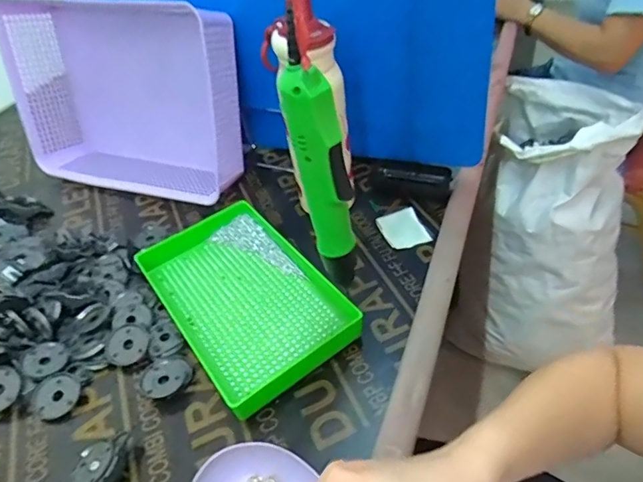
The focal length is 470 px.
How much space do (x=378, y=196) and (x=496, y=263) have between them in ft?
1.426

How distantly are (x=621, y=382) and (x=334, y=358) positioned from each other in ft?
0.824

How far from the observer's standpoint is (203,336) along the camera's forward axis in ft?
1.621

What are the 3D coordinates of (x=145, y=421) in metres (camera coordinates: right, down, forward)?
(-0.163, 0.168, 0.449)

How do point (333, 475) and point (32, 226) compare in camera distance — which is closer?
point (333, 475)

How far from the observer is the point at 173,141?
71.4cm

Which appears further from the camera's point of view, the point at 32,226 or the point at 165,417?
the point at 32,226

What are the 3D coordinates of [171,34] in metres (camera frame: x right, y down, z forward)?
(-0.213, -0.296, 0.687)

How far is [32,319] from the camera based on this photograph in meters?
0.509

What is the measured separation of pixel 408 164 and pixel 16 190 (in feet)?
1.918

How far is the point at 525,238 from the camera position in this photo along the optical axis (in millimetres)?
867

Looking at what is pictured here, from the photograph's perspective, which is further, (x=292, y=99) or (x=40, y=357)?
(x=40, y=357)

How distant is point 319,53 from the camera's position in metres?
0.489

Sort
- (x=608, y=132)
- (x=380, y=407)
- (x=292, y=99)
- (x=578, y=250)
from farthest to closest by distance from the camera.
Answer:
1. (x=578, y=250)
2. (x=608, y=132)
3. (x=380, y=407)
4. (x=292, y=99)

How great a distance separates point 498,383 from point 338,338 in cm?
79.4

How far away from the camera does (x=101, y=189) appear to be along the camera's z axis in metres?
0.712

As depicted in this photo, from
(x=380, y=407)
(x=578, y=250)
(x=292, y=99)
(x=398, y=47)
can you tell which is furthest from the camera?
(x=578, y=250)

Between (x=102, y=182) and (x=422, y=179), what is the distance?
46.7 cm

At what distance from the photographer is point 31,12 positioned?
0.662 metres

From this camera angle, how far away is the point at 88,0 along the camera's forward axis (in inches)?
25.47

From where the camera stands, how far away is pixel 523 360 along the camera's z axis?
1.012 m

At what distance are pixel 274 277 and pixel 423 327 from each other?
0.591ft

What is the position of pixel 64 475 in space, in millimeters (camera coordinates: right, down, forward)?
(-217, 199, 414)
